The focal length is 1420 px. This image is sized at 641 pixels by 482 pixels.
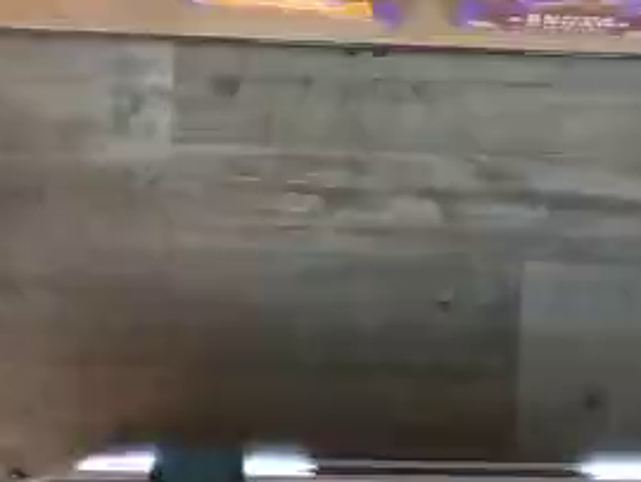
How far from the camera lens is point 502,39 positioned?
3.024 feet

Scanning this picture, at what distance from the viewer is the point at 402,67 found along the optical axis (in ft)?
3.27

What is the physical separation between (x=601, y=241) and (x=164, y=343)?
31.3cm

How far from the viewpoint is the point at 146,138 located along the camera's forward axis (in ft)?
3.30

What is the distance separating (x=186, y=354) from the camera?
39.49 inches

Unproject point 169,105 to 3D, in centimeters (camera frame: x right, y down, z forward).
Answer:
(-10.5, -9.4, 100.4)

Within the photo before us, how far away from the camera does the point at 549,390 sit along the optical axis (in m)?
0.99

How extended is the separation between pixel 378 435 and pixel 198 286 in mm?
164

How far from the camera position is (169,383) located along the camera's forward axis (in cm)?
100.4

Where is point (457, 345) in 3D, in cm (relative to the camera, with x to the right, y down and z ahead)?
(9.5, 7.3, 99.3)

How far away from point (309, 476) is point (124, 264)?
0.36 m

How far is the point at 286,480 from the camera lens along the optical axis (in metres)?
0.67

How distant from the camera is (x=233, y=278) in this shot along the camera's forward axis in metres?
1.00

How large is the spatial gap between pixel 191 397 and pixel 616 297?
0.30 meters

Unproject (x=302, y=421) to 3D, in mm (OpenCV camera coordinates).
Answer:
(-12, 126, 999)

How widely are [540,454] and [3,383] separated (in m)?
0.38

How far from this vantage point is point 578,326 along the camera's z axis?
3.245 ft

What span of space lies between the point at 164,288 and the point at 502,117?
0.867 ft
